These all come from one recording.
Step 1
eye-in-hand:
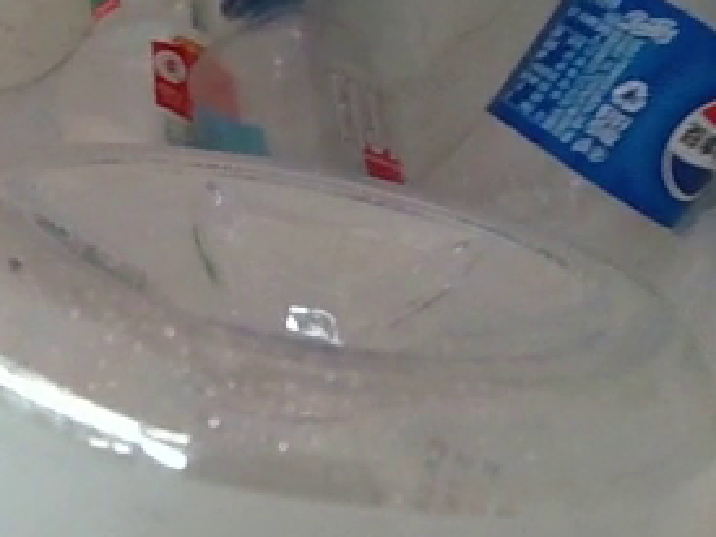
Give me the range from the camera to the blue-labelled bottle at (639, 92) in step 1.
Somewhere near 25.0 cm.

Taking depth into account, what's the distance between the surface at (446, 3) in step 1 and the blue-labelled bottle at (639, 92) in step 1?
That's roughly 12.0 cm.

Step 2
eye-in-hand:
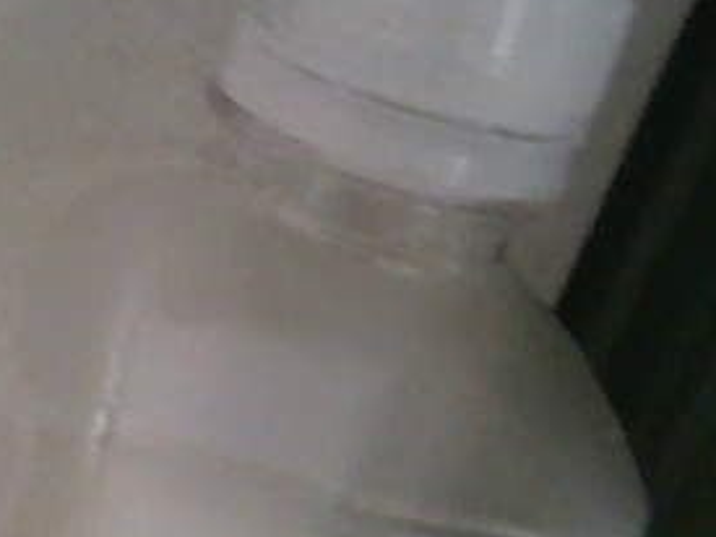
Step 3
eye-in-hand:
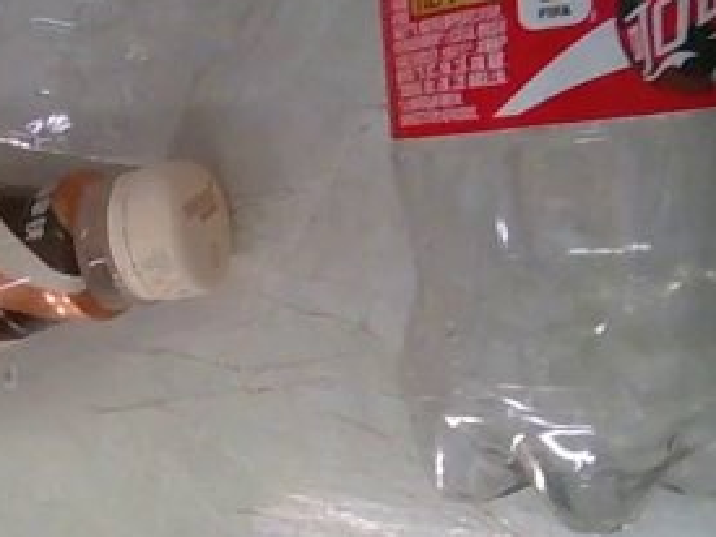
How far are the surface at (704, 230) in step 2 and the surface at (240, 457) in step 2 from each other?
About 5.3 cm.

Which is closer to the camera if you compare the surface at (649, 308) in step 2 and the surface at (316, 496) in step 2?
The surface at (316, 496) in step 2 is nearer the lens.

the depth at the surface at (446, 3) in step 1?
About 35.5 cm.

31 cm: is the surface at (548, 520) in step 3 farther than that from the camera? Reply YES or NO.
NO.

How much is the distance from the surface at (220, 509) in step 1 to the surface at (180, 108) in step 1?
About 31.6 cm.

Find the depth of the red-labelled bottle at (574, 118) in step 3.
Roughly 15.9 cm.

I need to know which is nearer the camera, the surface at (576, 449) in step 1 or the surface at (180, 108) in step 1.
Closer: the surface at (576, 449) in step 1

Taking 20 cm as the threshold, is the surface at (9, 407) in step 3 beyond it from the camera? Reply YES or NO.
YES.

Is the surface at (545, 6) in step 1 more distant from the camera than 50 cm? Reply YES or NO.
NO.

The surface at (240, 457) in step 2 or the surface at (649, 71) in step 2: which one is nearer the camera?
Pretty sure it's the surface at (240, 457) in step 2.

